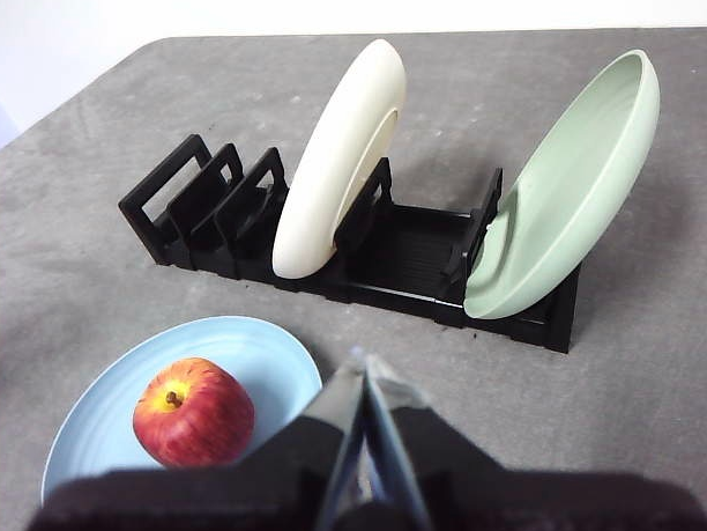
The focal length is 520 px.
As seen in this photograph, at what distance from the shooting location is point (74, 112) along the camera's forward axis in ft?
2.741

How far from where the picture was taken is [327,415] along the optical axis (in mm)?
96

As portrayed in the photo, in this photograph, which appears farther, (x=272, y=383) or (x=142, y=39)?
(x=142, y=39)

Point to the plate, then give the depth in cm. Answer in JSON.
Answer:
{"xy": [265, 354], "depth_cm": 41.5}

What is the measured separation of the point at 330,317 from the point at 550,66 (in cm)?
44.1

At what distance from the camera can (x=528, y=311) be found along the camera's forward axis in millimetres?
371

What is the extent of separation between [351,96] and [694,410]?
292 millimetres

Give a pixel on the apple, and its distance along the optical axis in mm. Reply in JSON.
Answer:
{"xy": [193, 411], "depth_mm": 320}

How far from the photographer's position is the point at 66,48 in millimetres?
1125

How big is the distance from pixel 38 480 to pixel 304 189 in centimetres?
29.7

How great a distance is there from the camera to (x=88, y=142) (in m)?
0.754

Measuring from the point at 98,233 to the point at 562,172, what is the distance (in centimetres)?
48.8

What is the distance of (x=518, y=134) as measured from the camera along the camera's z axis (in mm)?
563

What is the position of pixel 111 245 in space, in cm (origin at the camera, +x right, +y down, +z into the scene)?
(-26.2, -2.1, 57.4)

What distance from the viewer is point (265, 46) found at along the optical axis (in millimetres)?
873

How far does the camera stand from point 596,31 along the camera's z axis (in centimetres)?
68.1

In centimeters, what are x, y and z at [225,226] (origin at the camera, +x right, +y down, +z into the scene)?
(-11.2, -3.4, 45.9)

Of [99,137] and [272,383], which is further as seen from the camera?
[99,137]

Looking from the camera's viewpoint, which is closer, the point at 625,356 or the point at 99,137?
the point at 625,356
